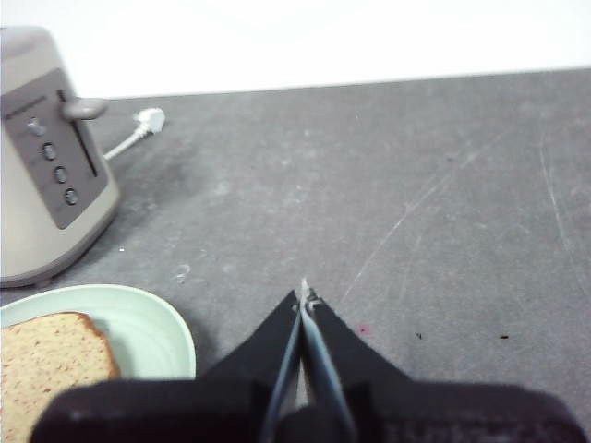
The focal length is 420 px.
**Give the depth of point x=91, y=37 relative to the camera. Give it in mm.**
Approximately 753 mm.

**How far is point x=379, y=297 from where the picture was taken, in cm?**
Approximately 31.0 cm.

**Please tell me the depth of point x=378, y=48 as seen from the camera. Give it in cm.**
Approximately 69.8 cm.

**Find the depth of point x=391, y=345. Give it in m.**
Approximately 0.274 m.

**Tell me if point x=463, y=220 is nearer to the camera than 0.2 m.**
No.

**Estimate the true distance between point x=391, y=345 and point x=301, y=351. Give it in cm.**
Approximately 17.6 cm.

